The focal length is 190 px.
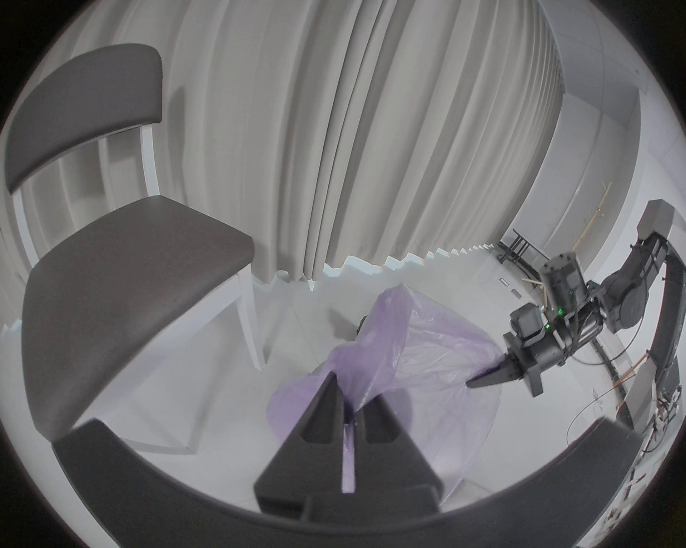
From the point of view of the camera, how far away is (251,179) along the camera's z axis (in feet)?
1.605

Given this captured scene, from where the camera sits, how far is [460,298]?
105.8cm

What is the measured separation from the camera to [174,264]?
16.9 cm

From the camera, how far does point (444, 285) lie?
44.11 inches

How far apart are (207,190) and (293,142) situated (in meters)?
0.296

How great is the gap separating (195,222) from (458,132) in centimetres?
106.1

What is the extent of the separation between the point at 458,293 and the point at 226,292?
4.174 ft

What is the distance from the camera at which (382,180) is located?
29.32 inches

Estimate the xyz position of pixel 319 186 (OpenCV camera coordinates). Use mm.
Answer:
(-75, -288, 566)

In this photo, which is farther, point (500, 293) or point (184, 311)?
point (500, 293)

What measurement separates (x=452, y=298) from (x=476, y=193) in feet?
2.689

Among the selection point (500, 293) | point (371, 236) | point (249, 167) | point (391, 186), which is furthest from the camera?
point (500, 293)

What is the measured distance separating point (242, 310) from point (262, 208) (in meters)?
0.369

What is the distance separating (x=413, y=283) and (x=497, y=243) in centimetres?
251.9

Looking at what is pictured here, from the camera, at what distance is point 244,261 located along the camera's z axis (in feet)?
0.745

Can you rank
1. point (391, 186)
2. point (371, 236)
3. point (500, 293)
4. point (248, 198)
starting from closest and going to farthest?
point (248, 198), point (391, 186), point (371, 236), point (500, 293)

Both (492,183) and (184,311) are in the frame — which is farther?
(492,183)

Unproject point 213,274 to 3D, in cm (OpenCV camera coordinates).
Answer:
(-14.8, -0.1, 18.6)

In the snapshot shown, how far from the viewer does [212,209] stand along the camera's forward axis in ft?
1.511

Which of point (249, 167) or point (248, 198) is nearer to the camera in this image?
point (249, 167)

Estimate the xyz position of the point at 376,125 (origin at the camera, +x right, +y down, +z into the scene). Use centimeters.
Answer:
(11.8, -52.3, 53.0)

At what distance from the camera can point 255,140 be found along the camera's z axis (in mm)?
409

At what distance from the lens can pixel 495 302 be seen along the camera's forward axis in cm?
114.7
